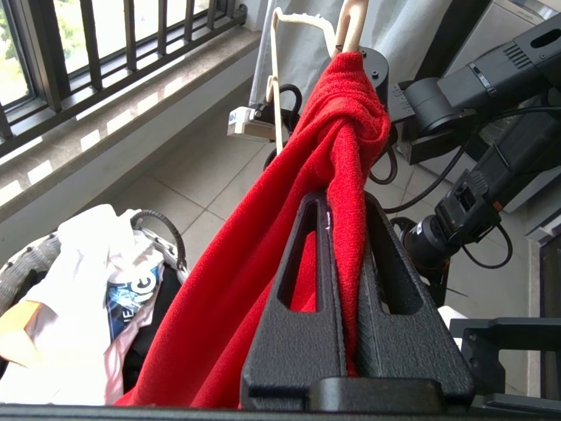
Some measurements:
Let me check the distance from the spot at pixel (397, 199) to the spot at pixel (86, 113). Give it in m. Around 1.14 meters
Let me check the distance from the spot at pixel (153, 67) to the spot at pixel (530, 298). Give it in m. Around 1.57 meters
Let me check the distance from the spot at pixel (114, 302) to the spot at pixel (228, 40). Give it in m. Around 1.14 meters
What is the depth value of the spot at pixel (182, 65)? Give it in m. Around 1.30 meters
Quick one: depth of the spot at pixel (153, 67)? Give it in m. Around 1.16 meters
